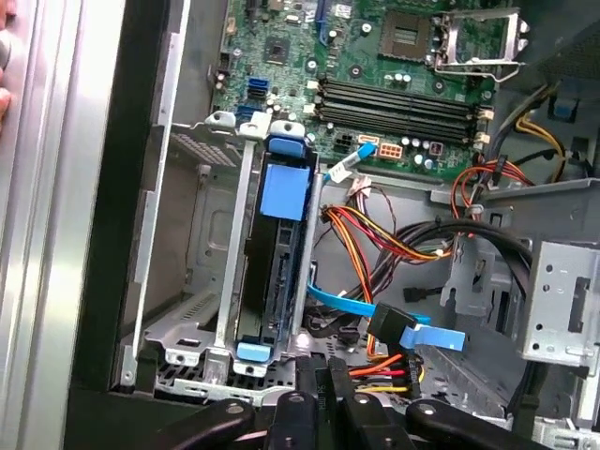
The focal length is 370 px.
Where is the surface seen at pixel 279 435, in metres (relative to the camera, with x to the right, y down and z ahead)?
(-0.005, 0.050, 0.090)

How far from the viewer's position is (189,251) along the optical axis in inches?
13.47

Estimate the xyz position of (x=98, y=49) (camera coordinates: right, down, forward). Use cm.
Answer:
(-18.7, -16.8, 34.1)

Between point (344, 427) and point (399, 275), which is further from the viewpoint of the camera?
point (399, 275)

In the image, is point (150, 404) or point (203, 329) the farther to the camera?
point (203, 329)

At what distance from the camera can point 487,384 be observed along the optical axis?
0.848 ft

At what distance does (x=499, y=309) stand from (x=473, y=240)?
92 mm

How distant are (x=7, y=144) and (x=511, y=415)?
0.447m

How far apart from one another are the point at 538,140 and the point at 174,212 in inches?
12.99

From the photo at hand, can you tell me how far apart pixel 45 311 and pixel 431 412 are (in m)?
0.371

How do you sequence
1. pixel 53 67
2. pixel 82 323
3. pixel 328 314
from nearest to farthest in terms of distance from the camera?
pixel 82 323, pixel 328 314, pixel 53 67

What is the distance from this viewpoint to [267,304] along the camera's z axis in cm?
19.3

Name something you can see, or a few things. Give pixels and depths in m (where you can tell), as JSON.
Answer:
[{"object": "thin blue cable", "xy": [341, 302]}, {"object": "disk", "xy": [281, 202], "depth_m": 0.188}]

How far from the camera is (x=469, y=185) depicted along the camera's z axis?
0.334 meters

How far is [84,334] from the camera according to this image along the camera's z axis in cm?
17.2

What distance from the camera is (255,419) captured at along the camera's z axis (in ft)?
0.342

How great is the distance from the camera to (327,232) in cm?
33.7

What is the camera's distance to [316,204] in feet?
0.654
